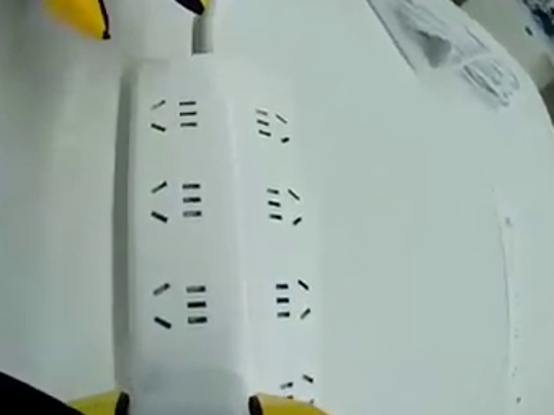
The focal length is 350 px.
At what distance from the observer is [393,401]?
0.199 meters

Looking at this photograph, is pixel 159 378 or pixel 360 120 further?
pixel 360 120

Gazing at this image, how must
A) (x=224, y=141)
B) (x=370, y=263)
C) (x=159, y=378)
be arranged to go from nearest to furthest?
(x=159, y=378) → (x=224, y=141) → (x=370, y=263)

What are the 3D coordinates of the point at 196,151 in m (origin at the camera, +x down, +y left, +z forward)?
(-0.026, 0.035, 0.151)

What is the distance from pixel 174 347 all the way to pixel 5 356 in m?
0.089

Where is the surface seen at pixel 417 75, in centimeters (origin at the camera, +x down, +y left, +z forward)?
(-14.3, -15.9, 33.6)

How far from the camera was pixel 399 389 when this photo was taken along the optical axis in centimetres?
20.4

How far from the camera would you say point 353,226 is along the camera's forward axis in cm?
22.2

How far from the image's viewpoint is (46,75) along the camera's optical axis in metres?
0.164

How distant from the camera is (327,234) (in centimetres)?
20.9

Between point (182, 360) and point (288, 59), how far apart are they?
22.2 cm

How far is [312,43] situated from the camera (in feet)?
0.892

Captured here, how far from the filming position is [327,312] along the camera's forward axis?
0.193m

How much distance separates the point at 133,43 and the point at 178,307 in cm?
17.5

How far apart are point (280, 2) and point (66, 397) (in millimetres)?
335

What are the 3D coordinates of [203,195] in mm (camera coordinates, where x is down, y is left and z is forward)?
(-5, 31, 144)

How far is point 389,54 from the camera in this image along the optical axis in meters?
0.324

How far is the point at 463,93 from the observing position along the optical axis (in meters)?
0.383

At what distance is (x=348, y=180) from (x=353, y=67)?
118 millimetres

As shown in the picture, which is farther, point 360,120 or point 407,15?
point 407,15

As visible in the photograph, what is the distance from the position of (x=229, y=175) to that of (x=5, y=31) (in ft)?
0.626

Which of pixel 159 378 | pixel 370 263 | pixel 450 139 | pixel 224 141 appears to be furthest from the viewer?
pixel 450 139

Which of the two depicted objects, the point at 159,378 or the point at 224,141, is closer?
the point at 159,378
